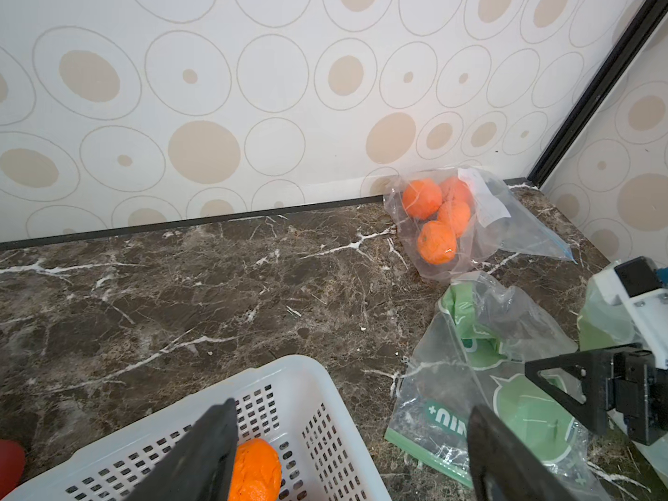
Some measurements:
Prompt: Compute the depth of the point at <160, 66> in camera coordinates. (Unit: inches) Digits only.
Response: 16.0

Prompt: I'd like the distance from the camera to the point at <307, 380>. (Unit: inches) Digits only.
Response: 12.2

Prompt: If you measured from the camera, would the point at <381, 255> or the point at <580, 96> be closer?
Response: point at <381, 255>

